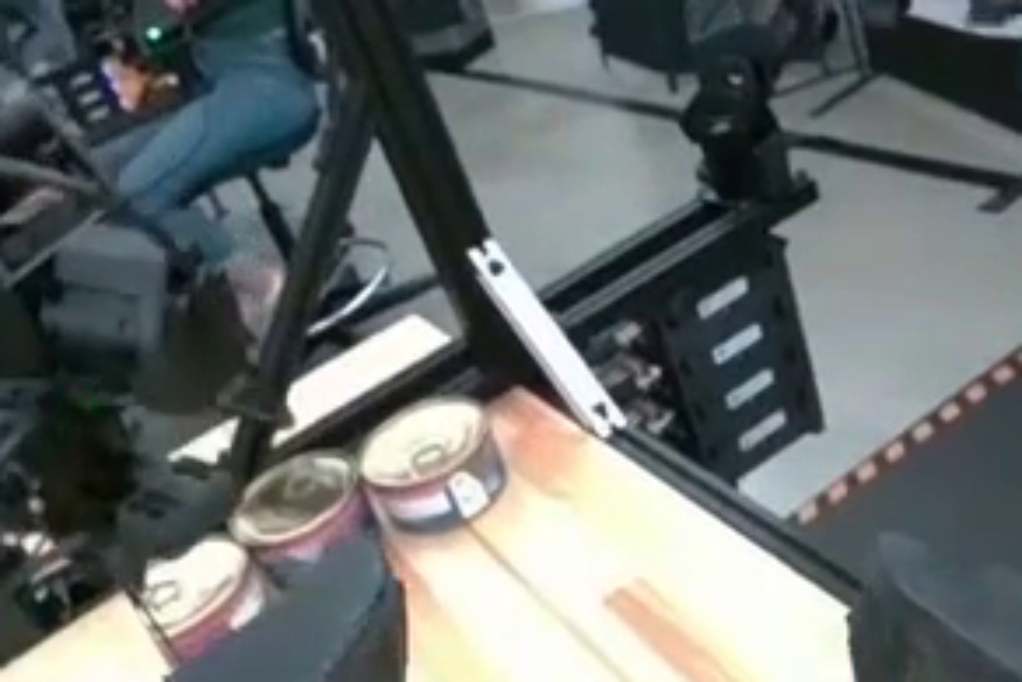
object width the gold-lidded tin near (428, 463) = 8 centimeters.
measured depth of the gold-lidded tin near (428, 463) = 68 centimeters.
